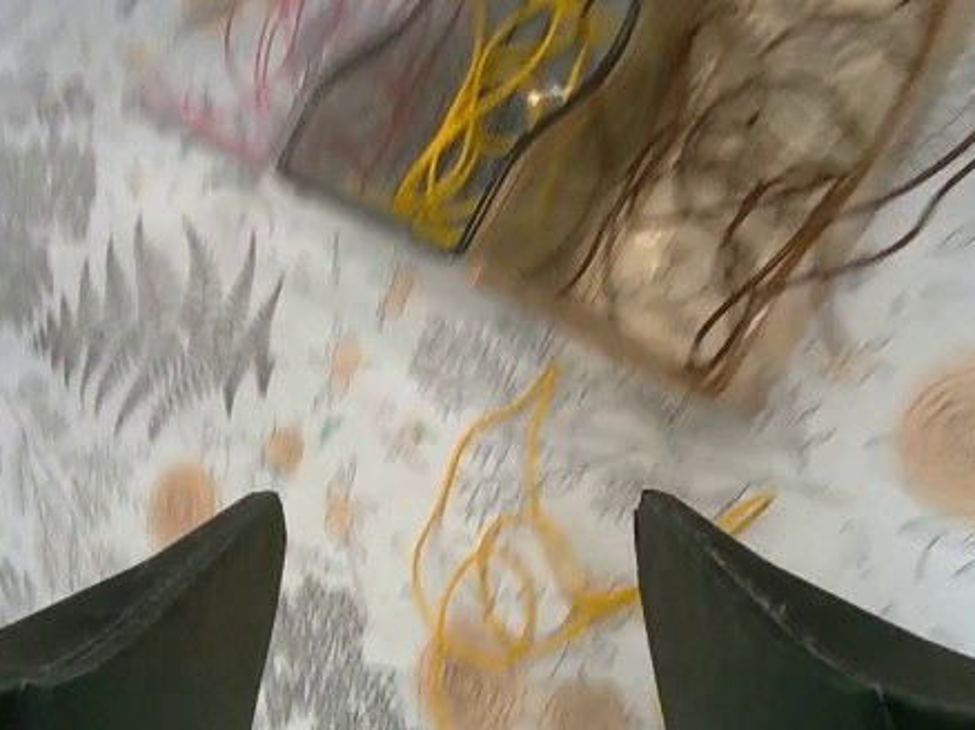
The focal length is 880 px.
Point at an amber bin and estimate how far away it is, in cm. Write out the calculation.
Location: (680, 219)
Edge pixels: (638, 7), (905, 154)
Apparent size = √((905 - 638)² + (154 - 7)²) = 305 px
True size ≈ 8.9 cm
Depth = focal length × true size / apparent size = 880 × 8.9 / 305 = 25.7 cm
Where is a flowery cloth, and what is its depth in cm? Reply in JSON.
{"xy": [43, 337], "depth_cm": 42.4}
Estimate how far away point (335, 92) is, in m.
0.28
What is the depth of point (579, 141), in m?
0.26
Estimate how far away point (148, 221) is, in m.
0.40
